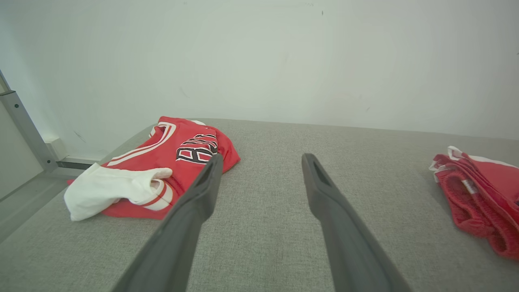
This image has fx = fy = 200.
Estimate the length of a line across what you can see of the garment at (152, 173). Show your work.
Real span ≈ 19.4 cm
Endpoints: (96, 213), (217, 129)
Apparent span = √((217 - 96)² + (213 - 129)²) = 147 px
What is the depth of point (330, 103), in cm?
61.3
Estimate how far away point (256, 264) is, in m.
0.186
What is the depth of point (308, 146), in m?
0.360
